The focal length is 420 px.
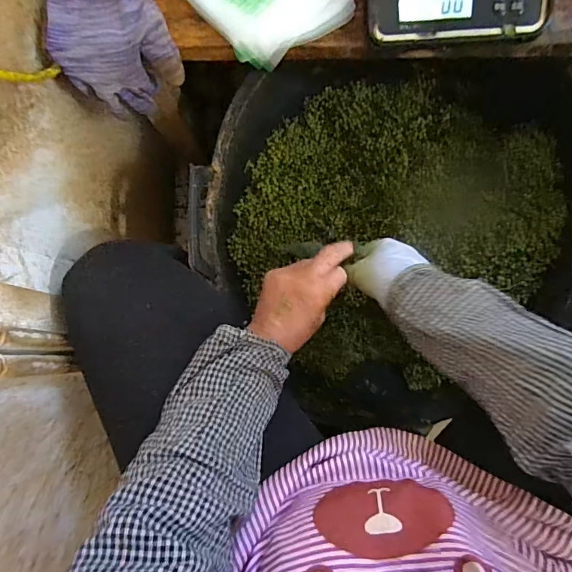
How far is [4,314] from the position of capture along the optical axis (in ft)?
1.200

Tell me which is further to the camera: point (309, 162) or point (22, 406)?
point (309, 162)

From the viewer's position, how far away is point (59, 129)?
0.453 metres

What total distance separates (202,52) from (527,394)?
1.324 feet

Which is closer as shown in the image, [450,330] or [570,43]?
[450,330]

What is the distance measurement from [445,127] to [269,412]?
1.507 ft

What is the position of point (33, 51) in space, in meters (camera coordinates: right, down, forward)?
(-0.243, -0.225, 0.419)

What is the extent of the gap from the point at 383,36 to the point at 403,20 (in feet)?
0.064

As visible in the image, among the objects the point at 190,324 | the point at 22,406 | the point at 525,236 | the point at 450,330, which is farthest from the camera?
the point at 525,236

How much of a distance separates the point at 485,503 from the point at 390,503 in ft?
0.306

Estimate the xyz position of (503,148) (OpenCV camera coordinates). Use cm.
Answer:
(27.5, -17.2, 55.5)

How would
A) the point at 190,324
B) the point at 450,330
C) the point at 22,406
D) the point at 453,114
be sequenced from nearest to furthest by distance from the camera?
the point at 450,330, the point at 22,406, the point at 190,324, the point at 453,114

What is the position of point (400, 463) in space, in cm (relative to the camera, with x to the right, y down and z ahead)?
(10.0, 15.5, 36.3)

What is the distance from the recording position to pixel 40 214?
42.2cm

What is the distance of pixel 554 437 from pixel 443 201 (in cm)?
34.6

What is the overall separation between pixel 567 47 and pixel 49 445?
0.621 metres

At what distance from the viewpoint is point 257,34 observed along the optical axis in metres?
0.392

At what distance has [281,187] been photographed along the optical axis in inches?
23.43

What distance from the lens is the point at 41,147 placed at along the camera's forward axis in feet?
1.387

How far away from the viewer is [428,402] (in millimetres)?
529

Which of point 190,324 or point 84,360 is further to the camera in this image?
point 190,324

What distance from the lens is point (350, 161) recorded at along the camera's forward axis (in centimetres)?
61.8

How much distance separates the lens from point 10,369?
1.124 feet
